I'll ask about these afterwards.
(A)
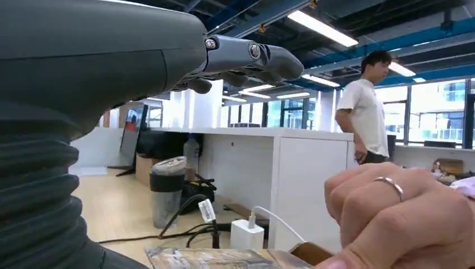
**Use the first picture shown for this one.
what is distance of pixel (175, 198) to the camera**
about 53.6 centimeters

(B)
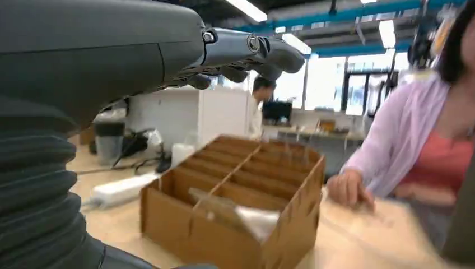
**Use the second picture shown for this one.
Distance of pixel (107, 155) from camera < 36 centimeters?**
nope

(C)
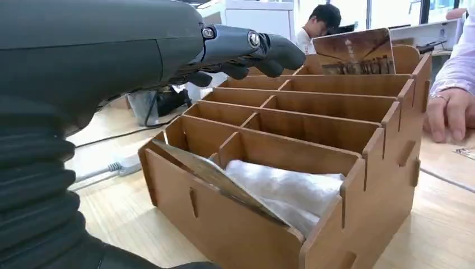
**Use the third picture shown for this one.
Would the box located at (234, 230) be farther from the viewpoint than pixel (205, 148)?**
nope

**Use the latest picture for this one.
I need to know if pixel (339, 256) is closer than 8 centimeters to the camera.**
nope

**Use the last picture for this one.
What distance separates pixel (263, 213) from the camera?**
about 11.8 centimeters

